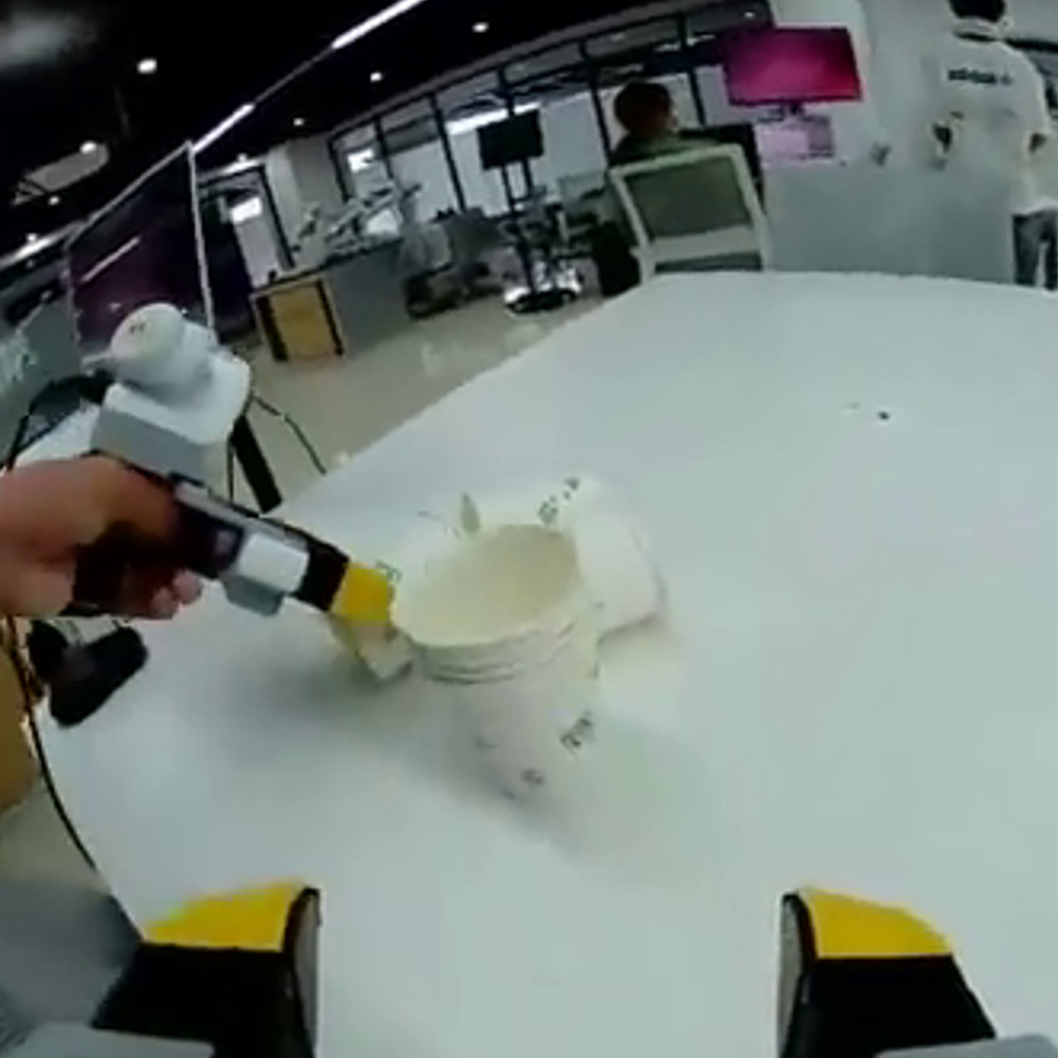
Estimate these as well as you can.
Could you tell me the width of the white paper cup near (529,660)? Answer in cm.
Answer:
Approximately 6 centimetres
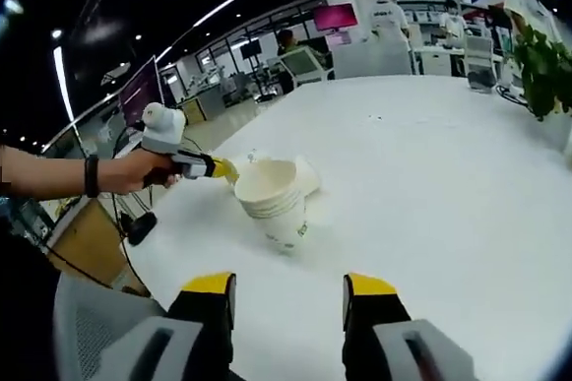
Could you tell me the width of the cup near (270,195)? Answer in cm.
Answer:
Approximately 6 centimetres
